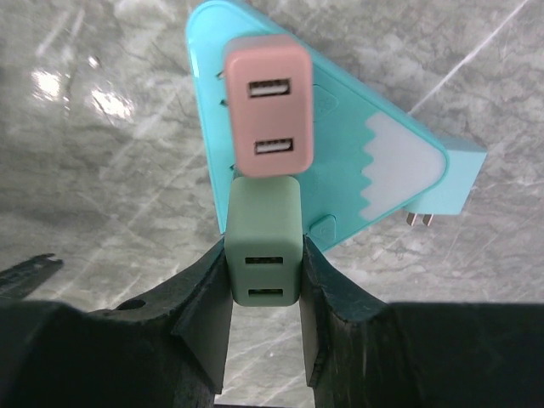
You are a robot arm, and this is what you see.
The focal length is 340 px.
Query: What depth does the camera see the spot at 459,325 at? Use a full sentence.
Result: The camera is separated from the spot at 459,325 by 3 centimetres.
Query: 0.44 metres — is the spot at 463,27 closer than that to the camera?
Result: yep
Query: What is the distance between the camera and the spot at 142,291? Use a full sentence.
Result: The distance between the lens and the spot at 142,291 is 23 centimetres.
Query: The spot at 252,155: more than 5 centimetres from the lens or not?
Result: yep
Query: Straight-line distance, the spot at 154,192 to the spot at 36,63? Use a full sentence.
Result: A string stretched from the spot at 154,192 to the spot at 36,63 would measure 8 centimetres.
